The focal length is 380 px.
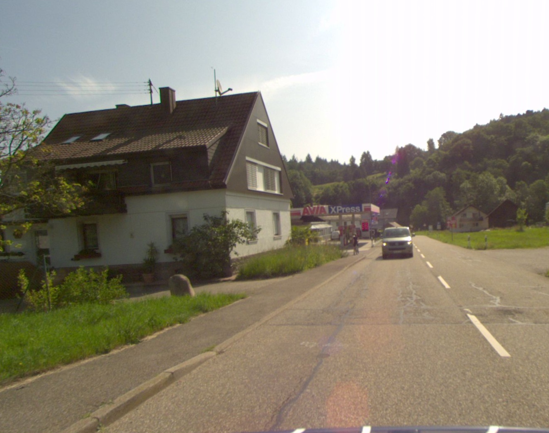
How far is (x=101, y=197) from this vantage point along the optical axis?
66.3ft

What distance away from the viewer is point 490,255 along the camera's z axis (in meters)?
20.4

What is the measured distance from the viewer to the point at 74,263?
22.7 meters

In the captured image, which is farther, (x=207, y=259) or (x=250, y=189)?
(x=250, y=189)

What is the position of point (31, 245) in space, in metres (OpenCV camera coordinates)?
(-12.29, 1.63, 23.70)

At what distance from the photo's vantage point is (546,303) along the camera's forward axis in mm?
7499

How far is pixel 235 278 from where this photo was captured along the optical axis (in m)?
19.1

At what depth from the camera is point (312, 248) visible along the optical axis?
18.7m

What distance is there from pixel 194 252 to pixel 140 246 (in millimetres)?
4286

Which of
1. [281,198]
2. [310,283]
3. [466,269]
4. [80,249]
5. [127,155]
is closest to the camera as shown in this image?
[310,283]

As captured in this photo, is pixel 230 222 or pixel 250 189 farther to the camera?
pixel 250 189

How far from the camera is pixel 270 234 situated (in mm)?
23995

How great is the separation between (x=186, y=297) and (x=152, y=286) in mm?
9607

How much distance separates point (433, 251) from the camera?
25985mm

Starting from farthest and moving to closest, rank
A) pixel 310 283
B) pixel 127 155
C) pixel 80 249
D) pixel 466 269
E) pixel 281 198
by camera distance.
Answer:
1. pixel 281 198
2. pixel 80 249
3. pixel 127 155
4. pixel 466 269
5. pixel 310 283

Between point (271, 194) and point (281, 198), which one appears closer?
point (271, 194)

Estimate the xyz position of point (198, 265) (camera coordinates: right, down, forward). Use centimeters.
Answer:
(-340, 243, 1967)

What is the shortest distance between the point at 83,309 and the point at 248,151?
41.7 ft

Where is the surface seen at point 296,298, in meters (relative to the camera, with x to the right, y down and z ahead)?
(0.64, 2.16, 9.93)

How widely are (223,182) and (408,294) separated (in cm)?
1178

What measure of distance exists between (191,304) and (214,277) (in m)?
9.38

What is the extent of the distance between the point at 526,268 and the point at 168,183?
65.2 feet

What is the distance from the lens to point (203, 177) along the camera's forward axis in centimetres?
1984
